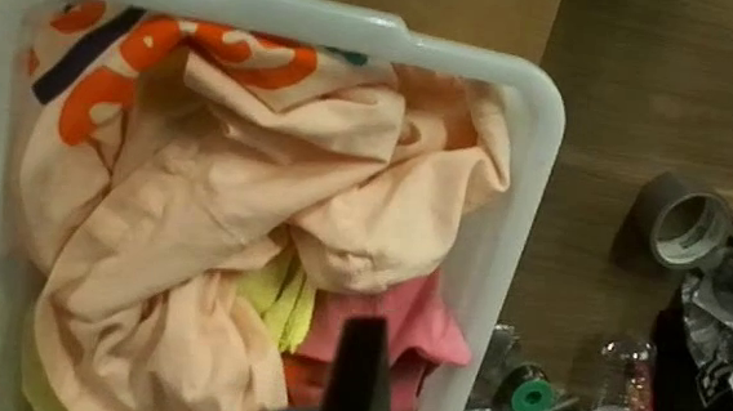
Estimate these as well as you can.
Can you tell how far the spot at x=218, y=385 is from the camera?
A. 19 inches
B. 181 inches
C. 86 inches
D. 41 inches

A. 19 inches

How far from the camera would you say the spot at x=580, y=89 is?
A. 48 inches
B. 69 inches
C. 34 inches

C. 34 inches

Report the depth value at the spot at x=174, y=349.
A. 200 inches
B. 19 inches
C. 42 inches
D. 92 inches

B. 19 inches

